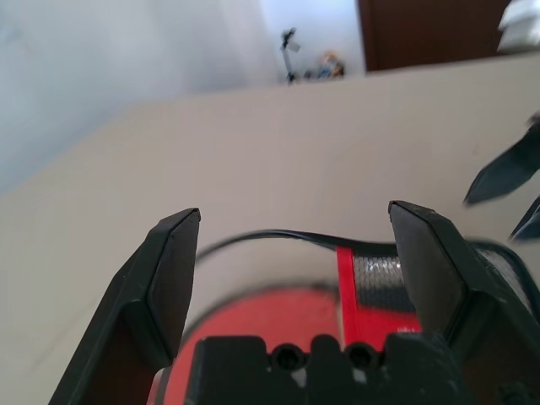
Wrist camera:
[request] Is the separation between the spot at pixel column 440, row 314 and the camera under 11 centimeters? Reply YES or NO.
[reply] YES
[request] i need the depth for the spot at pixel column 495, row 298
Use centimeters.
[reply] 7.0 centimeters
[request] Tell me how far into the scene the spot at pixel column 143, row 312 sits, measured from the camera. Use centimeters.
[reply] 7.6 centimeters
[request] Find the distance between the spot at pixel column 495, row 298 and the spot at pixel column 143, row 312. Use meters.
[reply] 0.077 meters
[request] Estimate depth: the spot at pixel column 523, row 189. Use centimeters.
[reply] 35.9 centimeters
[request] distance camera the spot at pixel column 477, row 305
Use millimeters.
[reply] 73 millimeters
